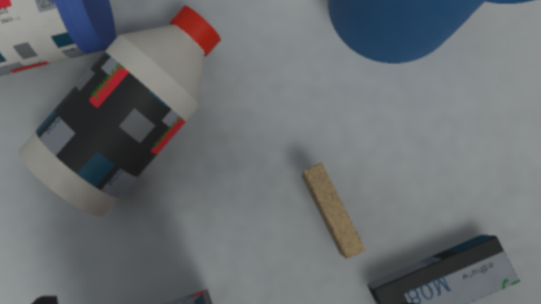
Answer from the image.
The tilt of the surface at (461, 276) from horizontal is 0°.
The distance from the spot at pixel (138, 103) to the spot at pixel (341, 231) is 13.1 cm.
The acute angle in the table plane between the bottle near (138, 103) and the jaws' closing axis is 50°.
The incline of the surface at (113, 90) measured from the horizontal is 1°.
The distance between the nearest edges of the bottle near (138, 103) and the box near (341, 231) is 7.4 cm.
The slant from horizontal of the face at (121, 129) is 30°.
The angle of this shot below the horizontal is 82°.
